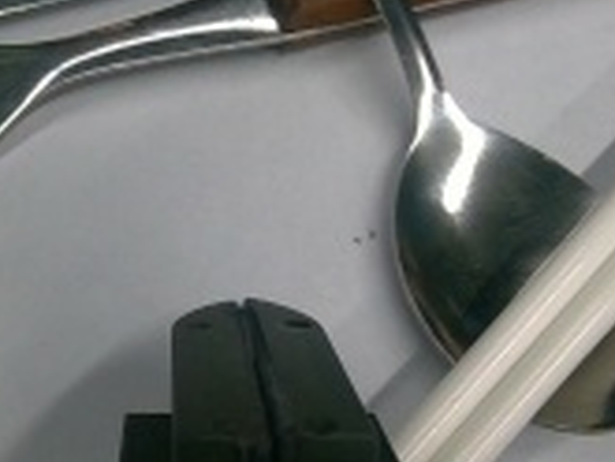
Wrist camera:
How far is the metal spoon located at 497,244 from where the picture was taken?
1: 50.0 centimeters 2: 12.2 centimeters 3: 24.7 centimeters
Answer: 2
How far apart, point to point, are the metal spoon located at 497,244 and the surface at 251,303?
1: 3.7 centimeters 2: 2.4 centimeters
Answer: 1
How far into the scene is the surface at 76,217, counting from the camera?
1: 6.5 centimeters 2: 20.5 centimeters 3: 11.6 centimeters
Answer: 3
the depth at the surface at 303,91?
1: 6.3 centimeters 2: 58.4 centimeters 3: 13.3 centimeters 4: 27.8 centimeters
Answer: 3
